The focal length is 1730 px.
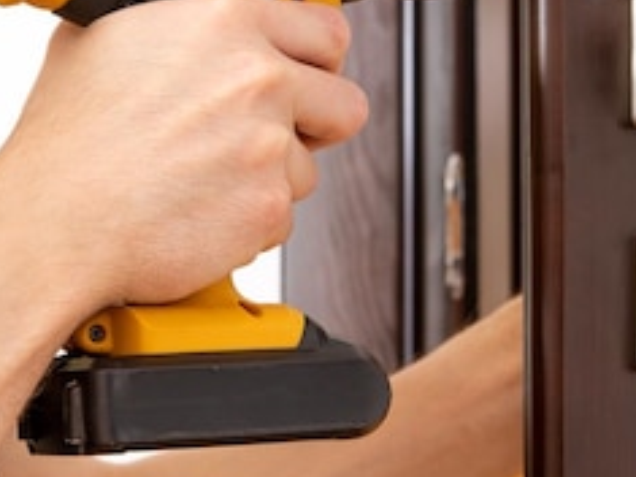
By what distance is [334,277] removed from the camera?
133cm

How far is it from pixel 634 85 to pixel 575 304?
0.34ft

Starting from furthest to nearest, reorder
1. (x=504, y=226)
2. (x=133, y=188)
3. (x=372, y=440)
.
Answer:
(x=504, y=226), (x=372, y=440), (x=133, y=188)

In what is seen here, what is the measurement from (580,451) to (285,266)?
59 centimetres

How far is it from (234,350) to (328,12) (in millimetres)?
160

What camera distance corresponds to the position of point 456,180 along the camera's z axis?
1301mm

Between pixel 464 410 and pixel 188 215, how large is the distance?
27cm

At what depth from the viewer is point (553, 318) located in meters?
0.78

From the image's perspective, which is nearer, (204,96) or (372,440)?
(204,96)

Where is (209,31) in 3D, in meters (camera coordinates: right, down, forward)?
(-0.05, -0.09, 0.74)

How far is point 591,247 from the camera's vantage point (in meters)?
0.78

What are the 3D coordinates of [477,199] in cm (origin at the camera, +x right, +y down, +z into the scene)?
(12, -3, 130)

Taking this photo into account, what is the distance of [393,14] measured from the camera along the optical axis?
1.33 m

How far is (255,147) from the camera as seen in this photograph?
2.45 feet

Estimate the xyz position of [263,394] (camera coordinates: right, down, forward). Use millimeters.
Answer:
(-24, 68, 752)

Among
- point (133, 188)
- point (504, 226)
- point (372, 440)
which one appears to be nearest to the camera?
point (133, 188)

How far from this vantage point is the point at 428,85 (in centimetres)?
132

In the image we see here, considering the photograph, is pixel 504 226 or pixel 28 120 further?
pixel 504 226

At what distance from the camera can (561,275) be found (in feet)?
2.54

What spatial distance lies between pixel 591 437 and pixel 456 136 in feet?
1.84

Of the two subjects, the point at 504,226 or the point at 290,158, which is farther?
the point at 504,226

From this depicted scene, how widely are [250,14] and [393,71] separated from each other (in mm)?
582

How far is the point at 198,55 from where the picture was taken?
0.74m
